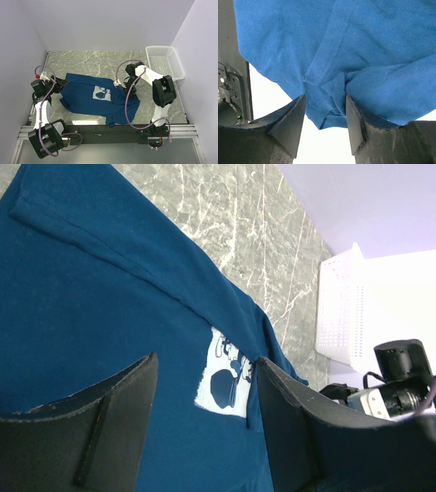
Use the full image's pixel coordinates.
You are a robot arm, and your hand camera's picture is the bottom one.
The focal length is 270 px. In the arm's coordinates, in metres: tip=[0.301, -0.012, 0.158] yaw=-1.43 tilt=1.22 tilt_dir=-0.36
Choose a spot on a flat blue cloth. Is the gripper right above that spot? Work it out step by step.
Flat blue cloth: at (103, 300)
Where the gripper would land: (83, 356)
Error right in the image ≈ 0.016 m
Error up in the image ≈ 0.053 m
Image right, in the arm's axes = (cos(yaw), sin(yaw)) = (cos(-1.43), sin(-1.43)) = (0.140, -0.990)
Image up, in the arm's axes = (-sin(yaw), cos(yaw)) = (0.990, 0.140)
Move = error right * image right + error up * image up = 0.016 * (0.140, -0.990) + 0.053 * (0.990, 0.140) = (0.055, -0.008) m
Target = tip + move = (0.301, -0.012) + (0.055, -0.008) = (0.356, -0.020) m
Length of the move = sqrt(0.055^2 + (-0.008)^2) = 0.056 m
Lined up (within 0.02 m)? 0.056 >= 0.02, so no
